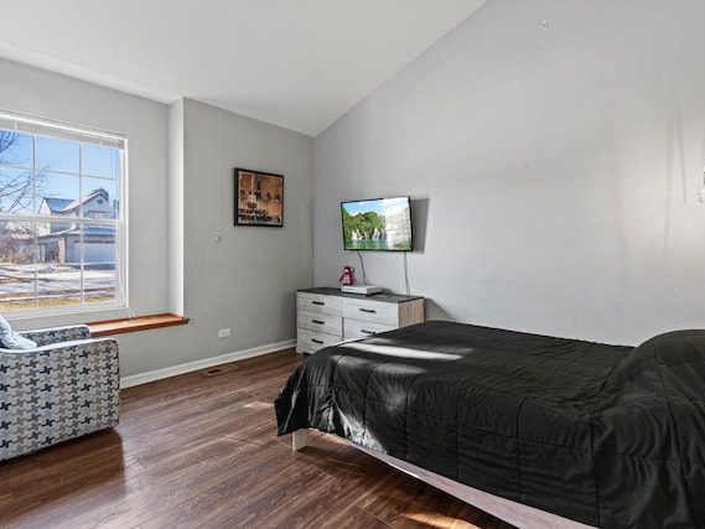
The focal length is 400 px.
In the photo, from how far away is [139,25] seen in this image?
2.93 m

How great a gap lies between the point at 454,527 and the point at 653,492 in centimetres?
84

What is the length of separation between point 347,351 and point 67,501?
5.05 feet

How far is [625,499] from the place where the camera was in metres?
1.28

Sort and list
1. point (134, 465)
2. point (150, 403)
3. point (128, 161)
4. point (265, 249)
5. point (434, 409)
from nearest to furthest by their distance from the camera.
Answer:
1. point (434, 409)
2. point (134, 465)
3. point (150, 403)
4. point (128, 161)
5. point (265, 249)

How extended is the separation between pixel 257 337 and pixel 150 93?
2.65m

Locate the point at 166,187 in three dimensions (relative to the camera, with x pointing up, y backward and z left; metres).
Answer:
(0.77, -4.06, 1.85)

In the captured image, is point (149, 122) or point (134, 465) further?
point (149, 122)

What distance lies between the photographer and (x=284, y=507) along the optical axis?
1.89 m

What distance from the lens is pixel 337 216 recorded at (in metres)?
4.81

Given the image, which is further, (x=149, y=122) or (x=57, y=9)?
(x=149, y=122)

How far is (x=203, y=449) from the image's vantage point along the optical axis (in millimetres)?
2457

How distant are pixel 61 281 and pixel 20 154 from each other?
106cm

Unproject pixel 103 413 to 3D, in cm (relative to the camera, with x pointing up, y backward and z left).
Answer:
(-97, -265, 161)

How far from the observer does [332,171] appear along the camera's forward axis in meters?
4.86

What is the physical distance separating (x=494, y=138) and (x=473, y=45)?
0.89m

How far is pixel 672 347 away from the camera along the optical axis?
1.57m

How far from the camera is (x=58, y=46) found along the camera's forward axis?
299cm

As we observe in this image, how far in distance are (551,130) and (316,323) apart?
293 centimetres

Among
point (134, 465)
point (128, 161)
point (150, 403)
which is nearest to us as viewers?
point (134, 465)

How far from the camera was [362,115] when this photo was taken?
4.51 m

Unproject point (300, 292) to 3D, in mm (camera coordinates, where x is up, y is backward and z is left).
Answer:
(-325, -4568, 587)

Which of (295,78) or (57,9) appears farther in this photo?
(295,78)
